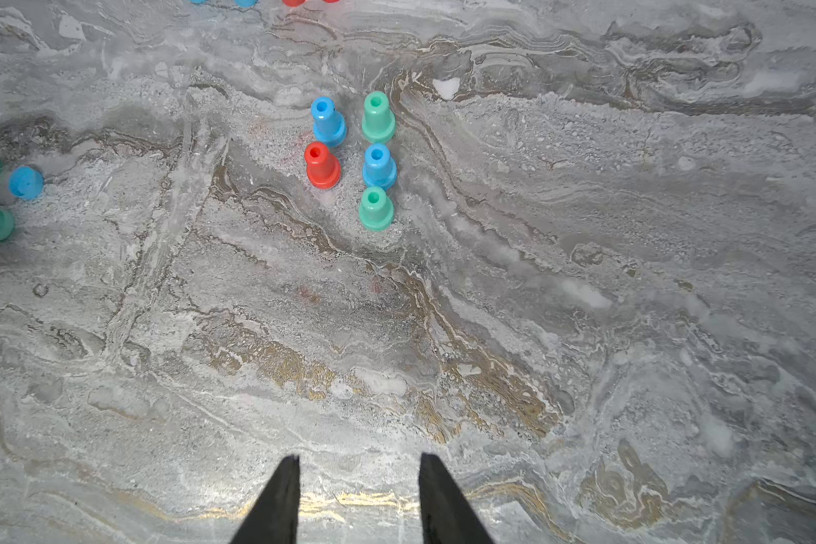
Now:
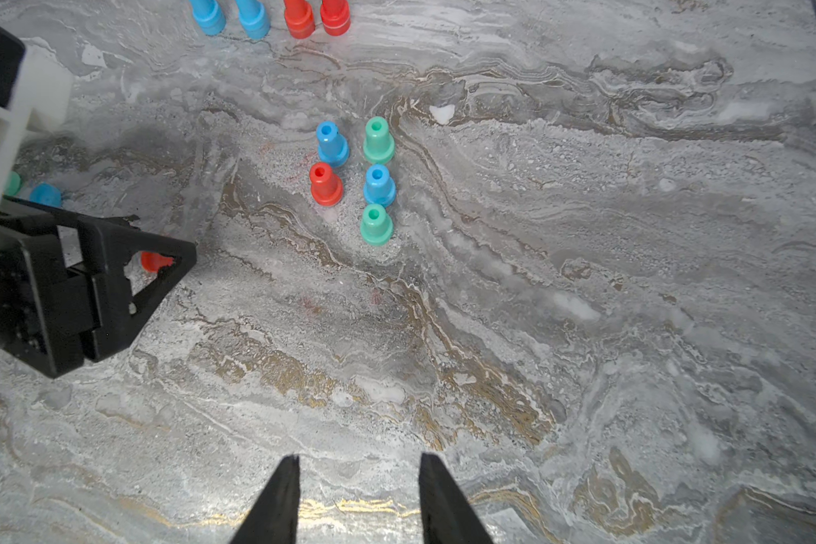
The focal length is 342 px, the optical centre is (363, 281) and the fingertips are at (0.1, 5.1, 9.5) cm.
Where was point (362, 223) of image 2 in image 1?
[361, 206]
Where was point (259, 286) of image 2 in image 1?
[254, 274]
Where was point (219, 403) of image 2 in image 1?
[215, 396]
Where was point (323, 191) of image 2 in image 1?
[319, 173]
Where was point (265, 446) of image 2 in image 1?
[263, 440]
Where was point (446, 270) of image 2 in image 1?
[450, 256]
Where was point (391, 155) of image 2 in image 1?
[391, 133]
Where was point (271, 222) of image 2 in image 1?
[265, 206]
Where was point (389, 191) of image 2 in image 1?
[390, 172]
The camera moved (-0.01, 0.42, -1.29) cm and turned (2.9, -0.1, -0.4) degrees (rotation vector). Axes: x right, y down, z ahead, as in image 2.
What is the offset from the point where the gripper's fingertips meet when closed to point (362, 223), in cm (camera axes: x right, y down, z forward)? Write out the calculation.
In image 1: (361, 206)
Lens distortion: small
Corrected for the turn = (361, 206) rotated by (-2.9, 0.1, 0.4) degrees = (362, 224)
Disparity in y = 224 - 223 = 1 px, too small to triangulate
Depth by eye ≈ 26.6 cm
Right of the camera ≈ 0.0 cm
Down from the camera ≈ -4.3 cm
Offset = (right, down, depth) - fingertips = (0.0, -4.3, 26.6) - (0.1, 5.1, 9.5) = (-0.1, -9.4, 17.1) cm
Is that point where the fingertips would close? no
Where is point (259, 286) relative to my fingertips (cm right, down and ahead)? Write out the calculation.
In image 1: (254, 274)
Lens distortion: small
Corrected for the turn = (254, 274) rotated by (-2.9, 0.1, 0.4) degrees = (255, 291)
Disparity in y = 291 - 286 = 5 px, too small to triangulate
Depth by eye ≈ 28.2 cm
Right of the camera = (x - centre x) · depth / focal length = (259 - 363) · 28.2 / 342 = -8.6 cm
Down from the camera = (y - centre y) · depth / focal length = (286 - 281) · 28.2 / 342 = 0.4 cm
Offset = (right, down, depth) - fingertips = (-8.6, 0.4, 28.2) - (0.1, 5.1, 9.5) = (-8.7, -4.7, 18.7) cm
Is that point where the fingertips would close? no
